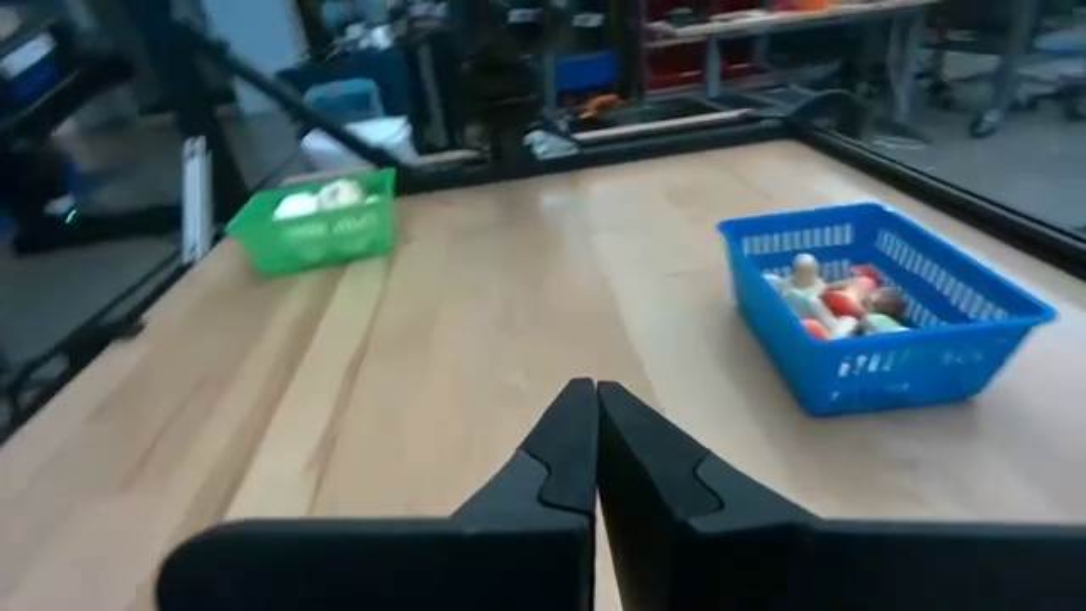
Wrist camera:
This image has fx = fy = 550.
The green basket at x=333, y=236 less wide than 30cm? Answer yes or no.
Yes.

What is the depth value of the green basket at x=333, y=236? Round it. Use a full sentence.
The distance between the lens and the green basket at x=333, y=236 is 52cm.

